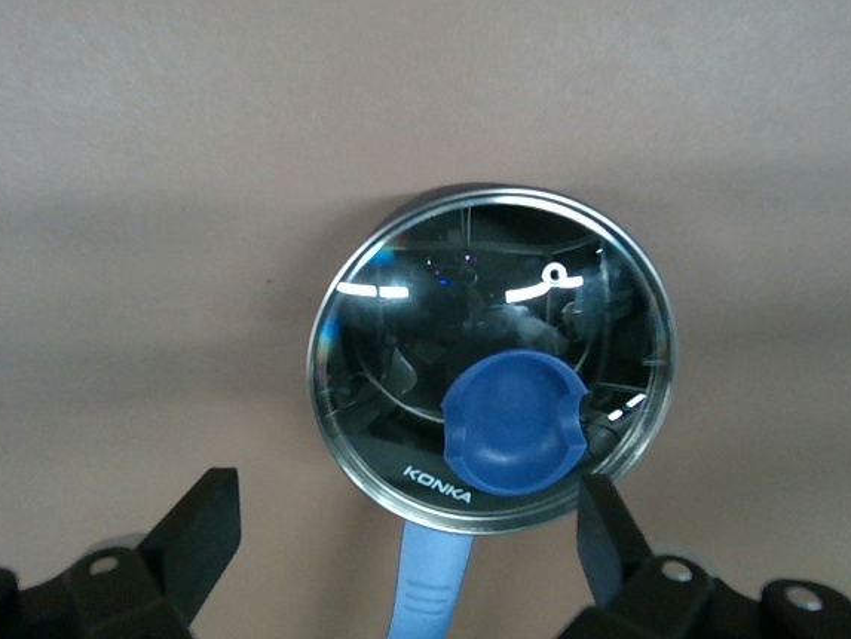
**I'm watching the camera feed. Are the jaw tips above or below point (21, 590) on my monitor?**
Above.

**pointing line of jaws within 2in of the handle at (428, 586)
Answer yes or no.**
No.

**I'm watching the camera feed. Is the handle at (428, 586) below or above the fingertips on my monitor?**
Below.

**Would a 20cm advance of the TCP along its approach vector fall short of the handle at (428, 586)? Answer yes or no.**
No.

